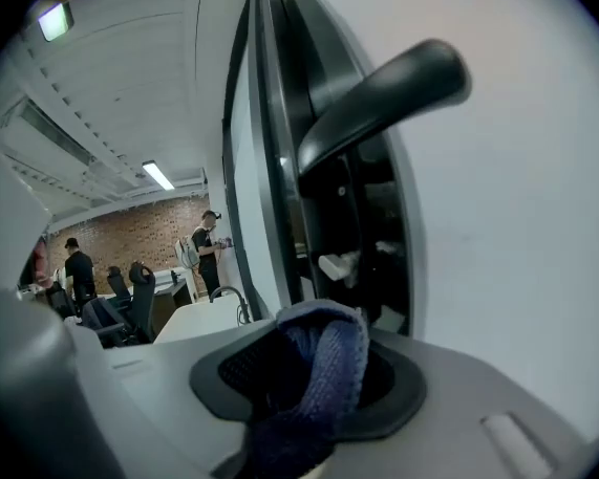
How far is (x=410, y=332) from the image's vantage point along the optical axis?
0.336ft

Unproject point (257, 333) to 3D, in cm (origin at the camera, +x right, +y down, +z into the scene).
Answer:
(-2.4, 5.3, 7.9)

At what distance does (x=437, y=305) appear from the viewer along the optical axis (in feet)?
0.278

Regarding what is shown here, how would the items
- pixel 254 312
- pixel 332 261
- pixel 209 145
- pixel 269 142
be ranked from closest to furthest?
pixel 332 261 < pixel 269 142 < pixel 254 312 < pixel 209 145

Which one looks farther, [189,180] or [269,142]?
[189,180]

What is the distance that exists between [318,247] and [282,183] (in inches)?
3.40

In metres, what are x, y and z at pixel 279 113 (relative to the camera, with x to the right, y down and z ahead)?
(-0.024, -0.142, 0.152)

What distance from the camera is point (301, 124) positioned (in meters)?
0.138

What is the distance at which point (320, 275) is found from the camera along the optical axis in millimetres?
138

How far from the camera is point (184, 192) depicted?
3.301 meters

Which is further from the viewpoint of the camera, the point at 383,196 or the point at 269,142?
the point at 269,142

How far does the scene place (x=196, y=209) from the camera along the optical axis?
11.485ft

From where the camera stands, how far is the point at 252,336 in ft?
0.248

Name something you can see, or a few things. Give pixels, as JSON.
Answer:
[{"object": "brick wall", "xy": [131, 237]}, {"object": "person", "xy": [205, 254]}]

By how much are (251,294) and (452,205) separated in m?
1.870

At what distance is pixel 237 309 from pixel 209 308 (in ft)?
1.154

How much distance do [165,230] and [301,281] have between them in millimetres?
4494

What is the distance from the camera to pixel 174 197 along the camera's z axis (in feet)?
10.779
